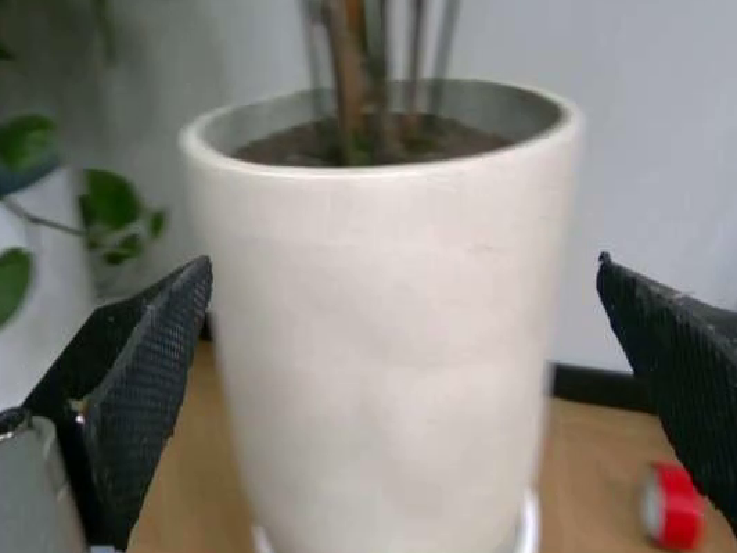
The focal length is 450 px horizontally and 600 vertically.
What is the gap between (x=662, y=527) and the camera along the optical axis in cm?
64.9

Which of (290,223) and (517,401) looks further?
(517,401)

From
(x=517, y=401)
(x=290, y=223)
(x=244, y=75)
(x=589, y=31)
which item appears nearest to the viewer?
(x=290, y=223)

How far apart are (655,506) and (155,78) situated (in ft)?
3.615

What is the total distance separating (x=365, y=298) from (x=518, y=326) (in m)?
0.137

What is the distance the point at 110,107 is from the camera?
3.358 feet

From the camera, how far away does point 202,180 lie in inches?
15.34

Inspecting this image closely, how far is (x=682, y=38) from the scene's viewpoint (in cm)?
69.2

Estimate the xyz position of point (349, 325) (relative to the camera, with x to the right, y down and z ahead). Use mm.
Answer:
(-14, 28, 349)

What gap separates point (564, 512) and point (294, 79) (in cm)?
74.9

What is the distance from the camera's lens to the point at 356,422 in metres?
0.380

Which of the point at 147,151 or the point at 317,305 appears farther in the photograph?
the point at 147,151

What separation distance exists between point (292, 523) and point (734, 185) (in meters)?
0.787

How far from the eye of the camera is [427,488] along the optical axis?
40.6 cm

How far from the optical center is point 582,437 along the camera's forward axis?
0.855 m

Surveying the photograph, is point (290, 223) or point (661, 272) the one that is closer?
point (290, 223)

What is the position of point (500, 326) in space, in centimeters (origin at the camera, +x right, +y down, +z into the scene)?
(10.8, 3.0, 37.1)

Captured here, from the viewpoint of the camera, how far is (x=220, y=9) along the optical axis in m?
0.873

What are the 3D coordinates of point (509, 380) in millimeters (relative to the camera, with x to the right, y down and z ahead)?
(123, 68, 397)

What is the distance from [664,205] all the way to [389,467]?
2.150 ft

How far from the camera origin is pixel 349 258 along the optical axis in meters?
0.330

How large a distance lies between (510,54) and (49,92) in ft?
3.486

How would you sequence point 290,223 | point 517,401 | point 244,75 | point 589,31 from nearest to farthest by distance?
point 290,223 → point 517,401 → point 589,31 → point 244,75
